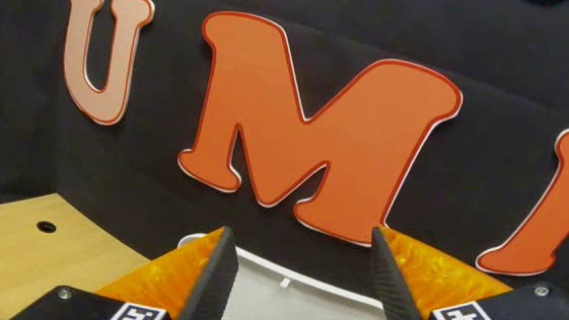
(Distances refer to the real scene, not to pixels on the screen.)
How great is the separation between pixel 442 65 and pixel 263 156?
0.25 metres

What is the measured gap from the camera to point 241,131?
0.41 metres

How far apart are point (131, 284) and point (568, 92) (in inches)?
16.55

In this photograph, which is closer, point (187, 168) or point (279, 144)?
point (279, 144)

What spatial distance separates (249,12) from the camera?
35.3cm

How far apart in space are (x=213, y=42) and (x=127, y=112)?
22.4cm

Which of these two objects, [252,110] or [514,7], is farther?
[252,110]

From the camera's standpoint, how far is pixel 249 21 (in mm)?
354

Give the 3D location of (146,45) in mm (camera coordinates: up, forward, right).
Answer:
(186, 429, -213)

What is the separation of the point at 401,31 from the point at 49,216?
0.88 metres

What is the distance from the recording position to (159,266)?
4.62 inches

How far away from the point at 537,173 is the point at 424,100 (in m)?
0.18

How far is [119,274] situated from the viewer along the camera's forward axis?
0.61 metres

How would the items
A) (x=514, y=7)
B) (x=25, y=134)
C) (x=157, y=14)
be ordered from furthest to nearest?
1. (x=25, y=134)
2. (x=157, y=14)
3. (x=514, y=7)

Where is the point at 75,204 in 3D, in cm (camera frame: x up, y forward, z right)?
(-16.0, 70.7, -53.2)

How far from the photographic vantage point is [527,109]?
278 mm

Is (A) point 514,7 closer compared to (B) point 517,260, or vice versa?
(A) point 514,7

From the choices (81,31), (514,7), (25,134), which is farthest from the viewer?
(25,134)

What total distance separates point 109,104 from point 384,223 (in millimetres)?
488

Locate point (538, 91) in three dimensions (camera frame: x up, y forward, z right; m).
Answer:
(0.067, 0.267, 0.276)

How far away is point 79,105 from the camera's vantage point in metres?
0.55

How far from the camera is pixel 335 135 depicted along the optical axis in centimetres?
36.1

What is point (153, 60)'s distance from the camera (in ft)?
1.42
